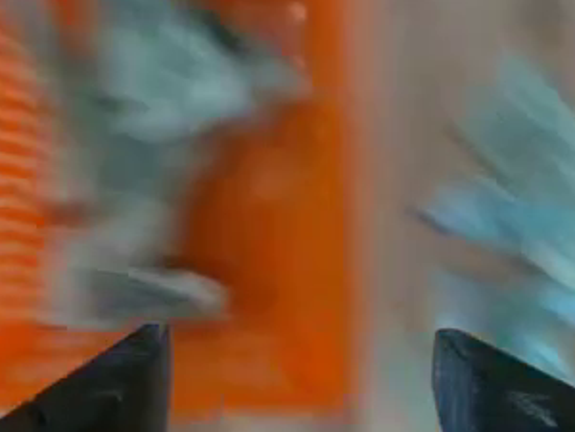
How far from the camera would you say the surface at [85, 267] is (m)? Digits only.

0.20

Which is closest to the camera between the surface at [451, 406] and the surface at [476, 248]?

surface at [451, 406]

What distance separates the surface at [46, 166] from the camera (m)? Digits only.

0.20

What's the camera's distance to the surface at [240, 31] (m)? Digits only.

0.21

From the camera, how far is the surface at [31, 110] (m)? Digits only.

0.19

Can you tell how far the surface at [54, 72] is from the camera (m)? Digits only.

0.20

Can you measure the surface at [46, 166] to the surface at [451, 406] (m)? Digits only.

0.15

